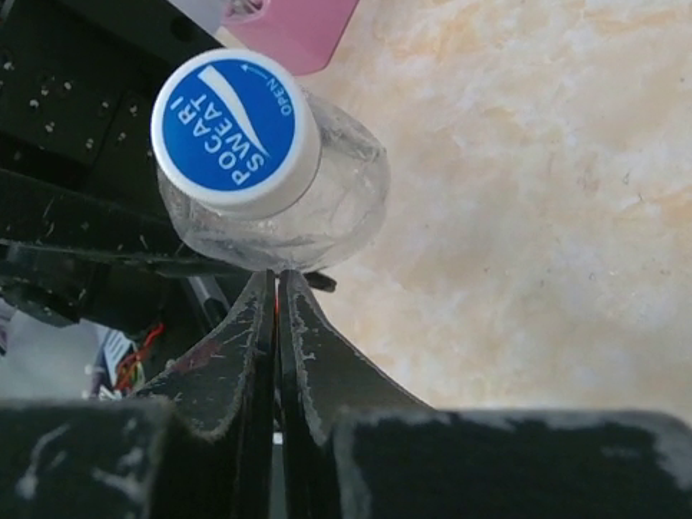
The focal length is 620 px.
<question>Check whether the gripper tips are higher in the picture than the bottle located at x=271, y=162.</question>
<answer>No.</answer>
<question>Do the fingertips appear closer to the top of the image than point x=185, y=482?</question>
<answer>Yes.</answer>
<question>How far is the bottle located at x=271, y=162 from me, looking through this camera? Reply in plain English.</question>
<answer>Somewhere near 11.1 cm.</answer>
